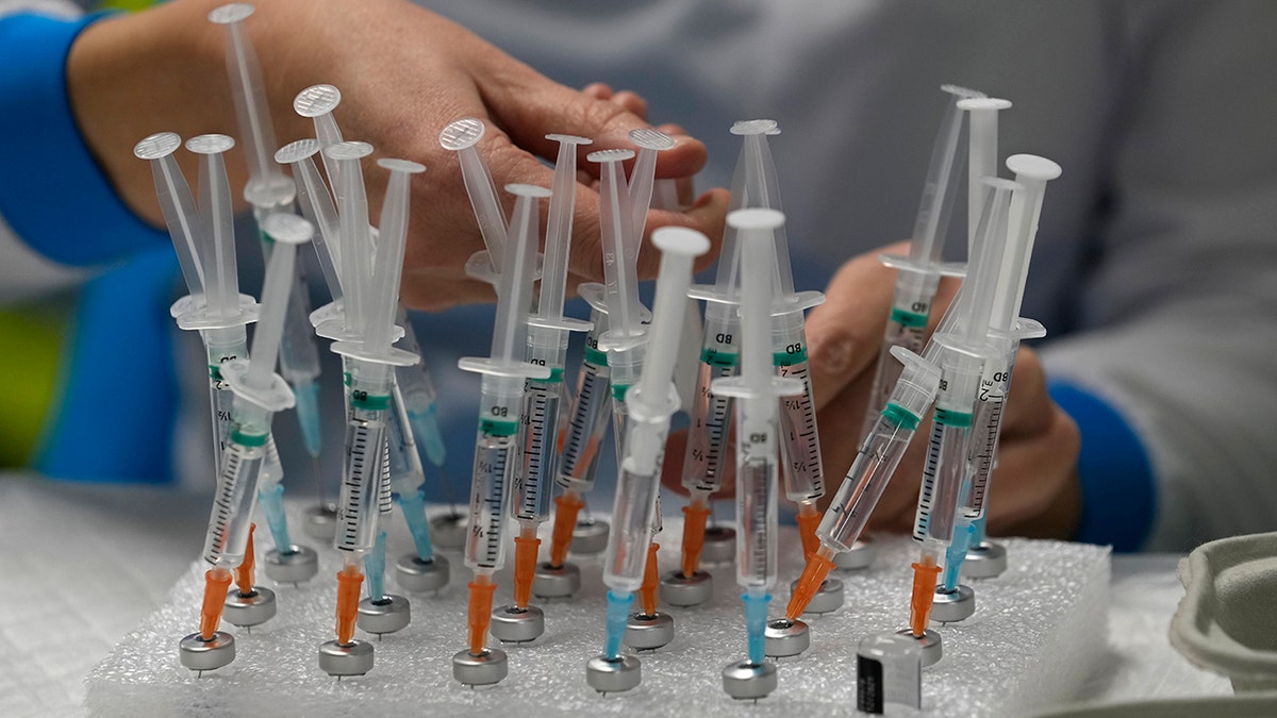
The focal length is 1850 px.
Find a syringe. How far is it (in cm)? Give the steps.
Pixel: (365, 391)
Endpoints: (350, 674), (369, 150)
Apparent span = sqrt((369 - 350)^2 + (674 - 150)^2) = 524 px
Actual span: about 13.2 cm
Distance = focal length * actual span / apparent span = 1850 * 13.2 / 524 = 46.6 cm
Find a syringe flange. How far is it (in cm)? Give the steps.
Pixel: (503, 368)
Endpoints: (458, 363), (549, 373)
Apparent span = sqrt((549 - 458)^2 + (373 - 363)^2) = 92 px
Actual span: about 2.3 cm
Distance = focal length * actual span / apparent span = 1850 * 2.3 / 92 = 46.2 cm
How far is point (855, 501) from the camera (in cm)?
48.3
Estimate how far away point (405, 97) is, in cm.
53.3
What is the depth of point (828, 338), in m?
0.564
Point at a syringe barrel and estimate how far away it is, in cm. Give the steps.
Pixel: (797, 411)
Endpoints: (786, 313), (807, 500)
Apparent span = sqrt((807 - 786)^2 + (500 - 313)^2) = 188 px
Actual span: about 5.1 cm
Distance = focal length * actual span / apparent span = 1850 * 5.1 / 188 = 50.2 cm
